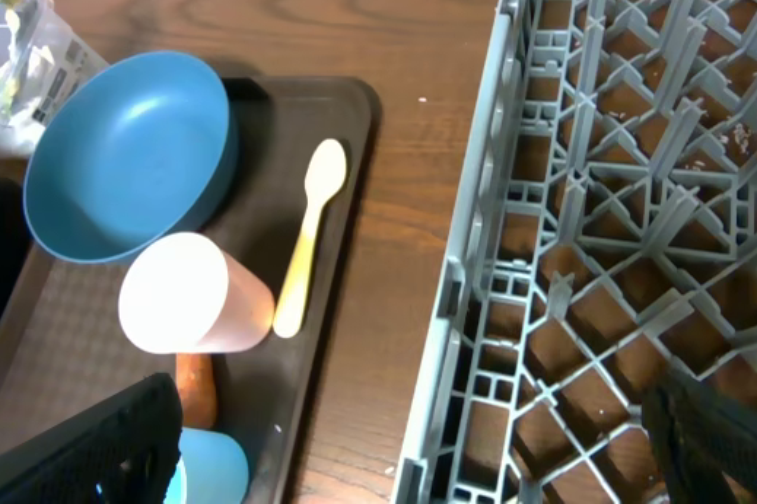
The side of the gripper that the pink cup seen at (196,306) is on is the left.
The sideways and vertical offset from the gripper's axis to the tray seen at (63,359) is 28.8 cm to the left and 18.4 cm down.
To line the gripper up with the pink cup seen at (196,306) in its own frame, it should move 12.6 cm to the left and 8.4 cm down.
